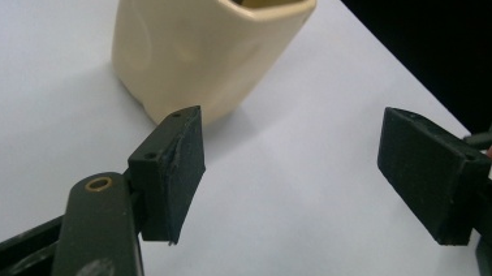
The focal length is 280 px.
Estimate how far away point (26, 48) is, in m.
0.182
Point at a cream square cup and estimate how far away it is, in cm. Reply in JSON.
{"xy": [201, 44], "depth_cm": 13.4}
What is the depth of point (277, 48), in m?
0.171
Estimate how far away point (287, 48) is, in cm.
33.7
